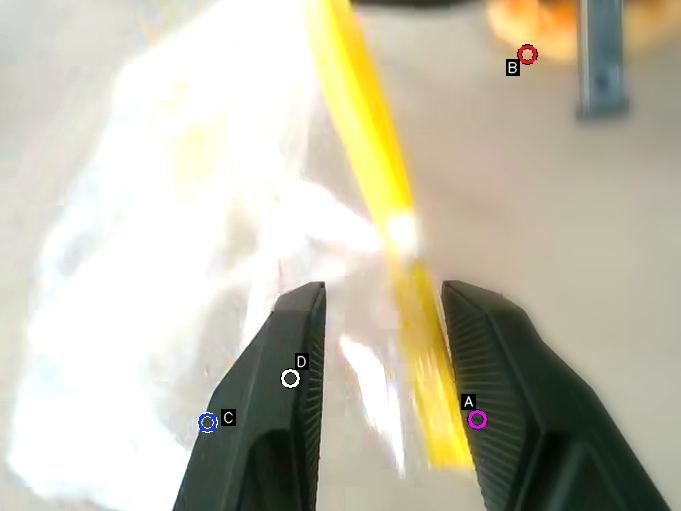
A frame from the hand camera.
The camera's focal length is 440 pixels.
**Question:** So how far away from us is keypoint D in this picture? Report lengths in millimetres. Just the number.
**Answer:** 64

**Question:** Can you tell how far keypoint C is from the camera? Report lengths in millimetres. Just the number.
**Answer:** 63

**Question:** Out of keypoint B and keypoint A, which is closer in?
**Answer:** keypoint A

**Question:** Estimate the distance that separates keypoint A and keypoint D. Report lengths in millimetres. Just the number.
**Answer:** 36

